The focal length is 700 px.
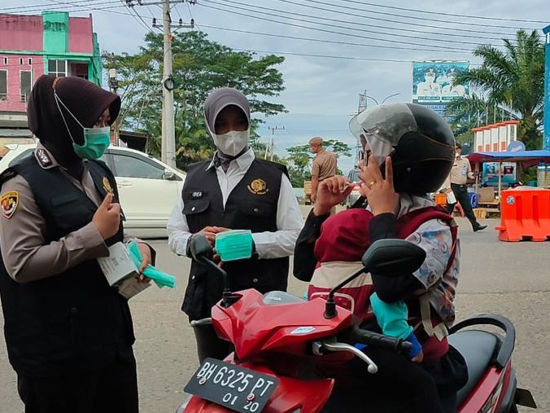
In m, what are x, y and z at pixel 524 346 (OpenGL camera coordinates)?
(1.96, -1.10, -5.48)

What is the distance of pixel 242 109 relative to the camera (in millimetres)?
3292

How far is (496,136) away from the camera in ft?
103

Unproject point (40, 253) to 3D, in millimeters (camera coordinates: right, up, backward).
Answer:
(-796, -160, -2352)

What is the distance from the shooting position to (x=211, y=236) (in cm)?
314

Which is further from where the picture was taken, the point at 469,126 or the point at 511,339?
the point at 469,126

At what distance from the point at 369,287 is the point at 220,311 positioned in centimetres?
48

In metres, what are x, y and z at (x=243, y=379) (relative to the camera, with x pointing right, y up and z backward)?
(-0.08, -0.45, -1.79)

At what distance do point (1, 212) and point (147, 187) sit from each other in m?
10.0

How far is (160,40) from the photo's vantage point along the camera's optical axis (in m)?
39.2

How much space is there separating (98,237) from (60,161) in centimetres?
36

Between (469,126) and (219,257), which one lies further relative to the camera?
(469,126)

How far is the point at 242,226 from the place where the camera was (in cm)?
329

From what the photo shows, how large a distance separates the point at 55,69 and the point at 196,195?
34418mm

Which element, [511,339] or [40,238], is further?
[511,339]

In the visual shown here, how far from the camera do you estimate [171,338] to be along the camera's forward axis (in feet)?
19.0

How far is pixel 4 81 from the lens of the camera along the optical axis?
35266 millimetres

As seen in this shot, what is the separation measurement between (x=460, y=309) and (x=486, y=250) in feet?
15.1

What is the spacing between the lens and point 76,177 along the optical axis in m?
2.64

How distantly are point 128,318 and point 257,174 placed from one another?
3.23ft

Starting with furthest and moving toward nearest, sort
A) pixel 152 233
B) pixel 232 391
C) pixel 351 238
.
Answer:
pixel 152 233 > pixel 351 238 > pixel 232 391

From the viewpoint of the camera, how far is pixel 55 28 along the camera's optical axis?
35.3 m

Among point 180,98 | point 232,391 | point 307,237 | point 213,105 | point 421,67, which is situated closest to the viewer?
point 232,391
